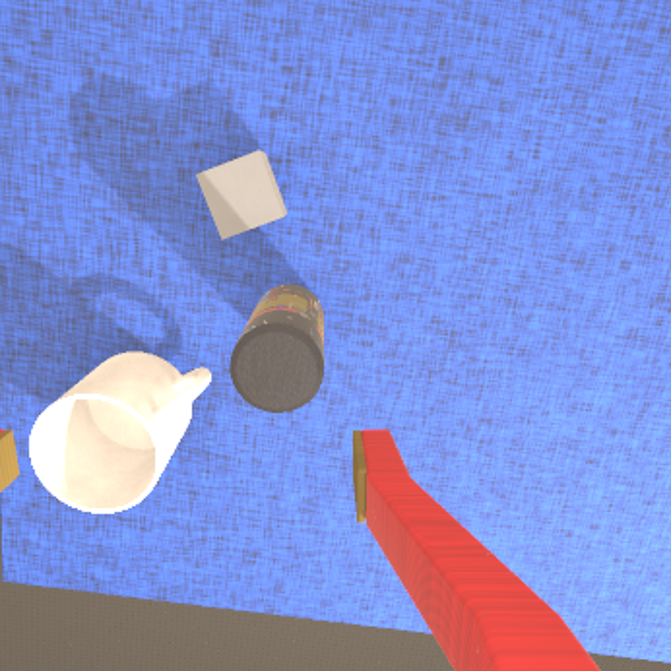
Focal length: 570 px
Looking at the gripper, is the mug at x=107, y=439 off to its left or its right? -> left
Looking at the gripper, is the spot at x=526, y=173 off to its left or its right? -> right
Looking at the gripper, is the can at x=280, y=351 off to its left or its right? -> right
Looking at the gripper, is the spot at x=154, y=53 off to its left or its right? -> left
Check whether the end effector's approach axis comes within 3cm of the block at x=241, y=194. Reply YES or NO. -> NO
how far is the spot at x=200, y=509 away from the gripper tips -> about 36.0cm
